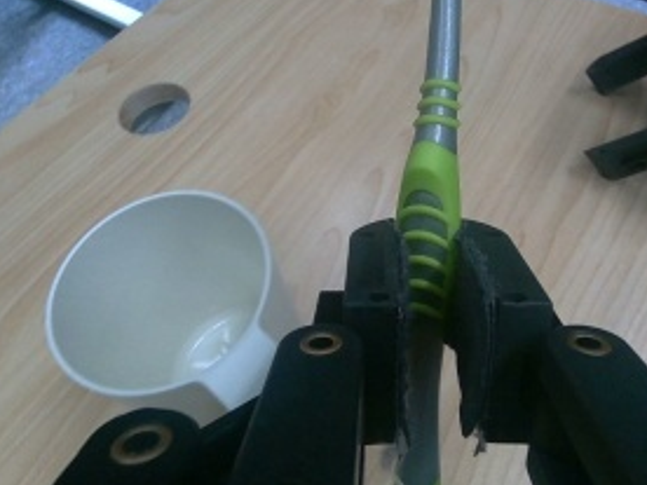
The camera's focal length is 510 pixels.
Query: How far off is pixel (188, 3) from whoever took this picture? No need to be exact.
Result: Its depth is about 43 cm.
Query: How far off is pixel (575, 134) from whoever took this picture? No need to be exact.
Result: Its depth is about 31 cm.
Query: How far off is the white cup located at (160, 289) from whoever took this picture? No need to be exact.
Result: Its depth is about 22 cm.
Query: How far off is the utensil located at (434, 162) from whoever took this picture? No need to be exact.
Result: Its depth is about 9 cm.
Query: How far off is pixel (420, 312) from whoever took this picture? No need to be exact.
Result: Its depth is about 10 cm.
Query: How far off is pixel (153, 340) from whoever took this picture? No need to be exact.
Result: Its depth is about 23 cm.
